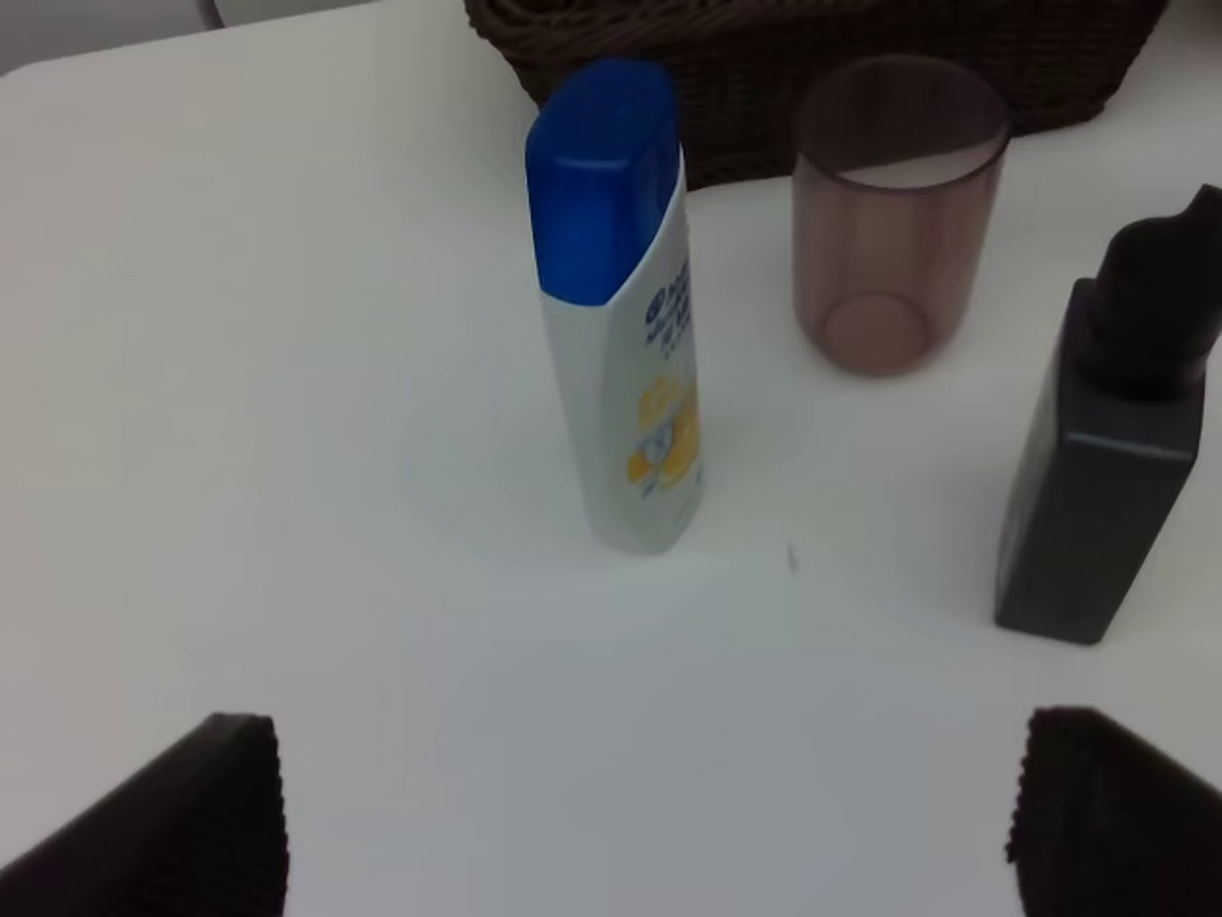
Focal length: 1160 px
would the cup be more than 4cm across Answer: Yes.
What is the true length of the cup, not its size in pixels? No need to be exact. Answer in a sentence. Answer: In the real world, the longest dimension of the cup is about 11cm.
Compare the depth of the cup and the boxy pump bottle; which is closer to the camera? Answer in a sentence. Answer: Comparing the cup and the boxy pump bottle, the smaller distance from the camera belongs to the boxy pump bottle.
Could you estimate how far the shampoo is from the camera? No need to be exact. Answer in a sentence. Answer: In camera coordinates, the shampoo has a depth of 31cm.
